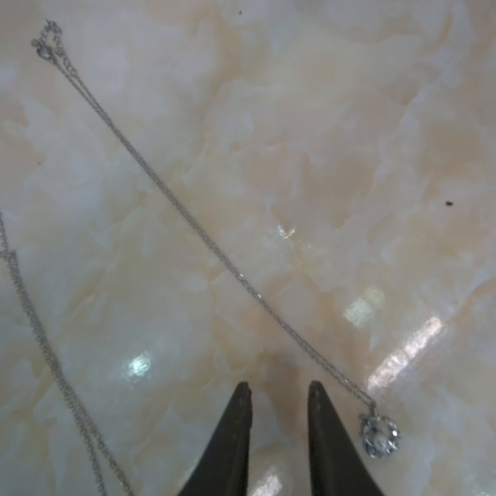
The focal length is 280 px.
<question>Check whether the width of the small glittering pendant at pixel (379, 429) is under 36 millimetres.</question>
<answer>Yep.</answer>
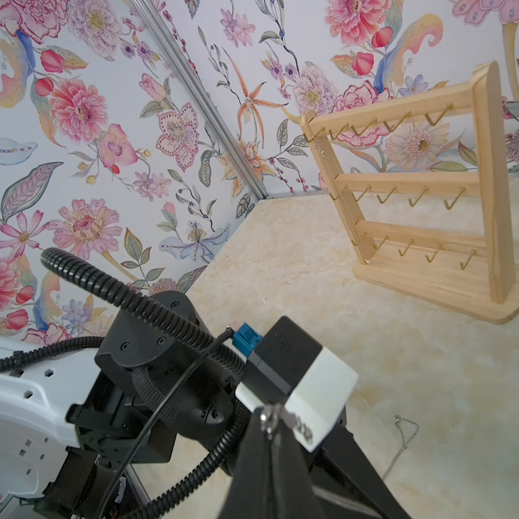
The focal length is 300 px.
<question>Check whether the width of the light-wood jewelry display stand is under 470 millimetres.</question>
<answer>Yep.</answer>
